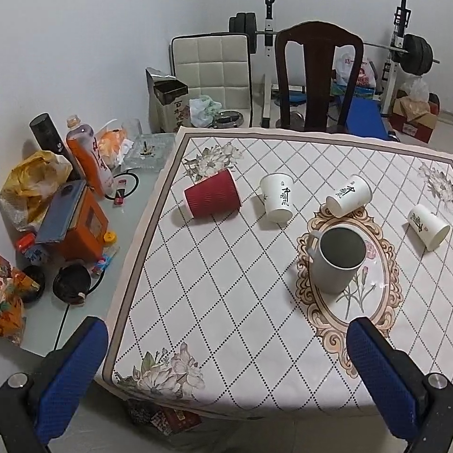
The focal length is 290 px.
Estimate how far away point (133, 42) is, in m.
0.924
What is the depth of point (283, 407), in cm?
39.5
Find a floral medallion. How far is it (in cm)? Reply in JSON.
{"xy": [374, 293], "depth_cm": 48.9}
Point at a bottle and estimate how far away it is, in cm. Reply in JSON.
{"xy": [81, 142], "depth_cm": 56.8}
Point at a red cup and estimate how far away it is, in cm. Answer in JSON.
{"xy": [216, 195], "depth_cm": 58.1}
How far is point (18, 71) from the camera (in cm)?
45.1
